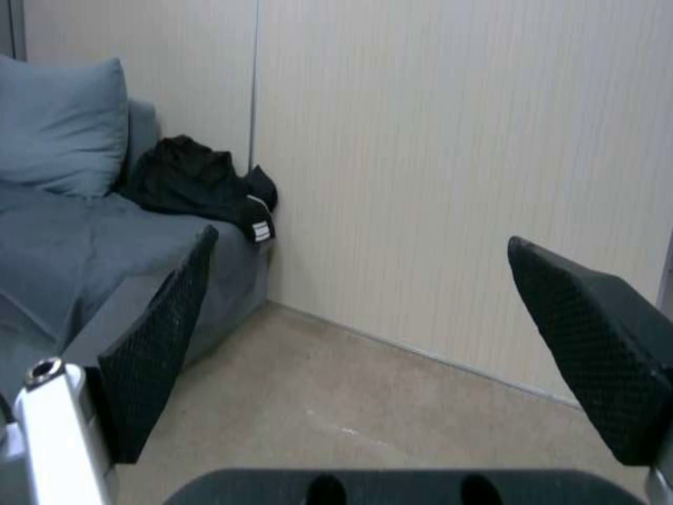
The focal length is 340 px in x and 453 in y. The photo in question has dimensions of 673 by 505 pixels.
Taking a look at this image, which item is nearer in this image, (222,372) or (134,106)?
(222,372)

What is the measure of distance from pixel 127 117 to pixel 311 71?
0.701 metres

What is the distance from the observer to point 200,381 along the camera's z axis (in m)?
0.939

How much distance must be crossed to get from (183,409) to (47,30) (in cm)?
163.6

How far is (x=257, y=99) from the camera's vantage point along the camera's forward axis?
127.8 centimetres

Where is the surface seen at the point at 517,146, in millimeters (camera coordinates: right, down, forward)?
(530, -241, 1007)

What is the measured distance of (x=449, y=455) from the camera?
31.83 inches

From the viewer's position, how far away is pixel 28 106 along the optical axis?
48.07 inches

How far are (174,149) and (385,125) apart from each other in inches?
30.79

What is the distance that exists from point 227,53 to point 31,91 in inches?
27.81

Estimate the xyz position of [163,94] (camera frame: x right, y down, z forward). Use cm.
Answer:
(-72.2, -50.2, 141.1)

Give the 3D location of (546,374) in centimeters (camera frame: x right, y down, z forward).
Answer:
(63.7, 27.3, 104.4)

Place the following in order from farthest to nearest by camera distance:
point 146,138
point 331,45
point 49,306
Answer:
point 146,138 > point 331,45 > point 49,306

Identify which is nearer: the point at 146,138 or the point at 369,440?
the point at 369,440

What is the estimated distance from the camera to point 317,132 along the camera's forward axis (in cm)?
121.9

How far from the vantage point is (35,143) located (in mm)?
1173

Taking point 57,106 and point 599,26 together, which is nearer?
point 599,26

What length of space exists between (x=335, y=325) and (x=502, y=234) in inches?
24.37

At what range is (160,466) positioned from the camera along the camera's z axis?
0.696 meters

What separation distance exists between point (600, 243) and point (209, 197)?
118.8 centimetres

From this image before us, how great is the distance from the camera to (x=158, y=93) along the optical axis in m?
1.418

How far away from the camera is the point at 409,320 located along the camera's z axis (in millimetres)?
1190

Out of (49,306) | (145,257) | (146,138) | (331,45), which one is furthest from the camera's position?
(146,138)
